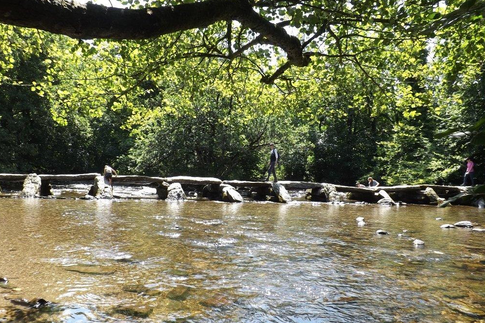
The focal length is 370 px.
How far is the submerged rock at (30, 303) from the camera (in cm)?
360.0
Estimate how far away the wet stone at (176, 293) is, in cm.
401.2
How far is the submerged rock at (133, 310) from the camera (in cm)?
355.3
